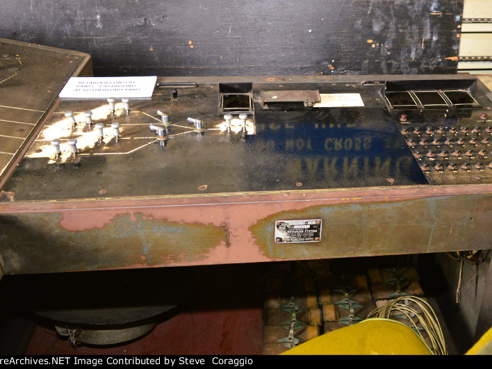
Operator: Work out how far the bundle of wire is from the camera's viewpoint. Don't use digits.
Robot: one hundred sixty-three centimetres
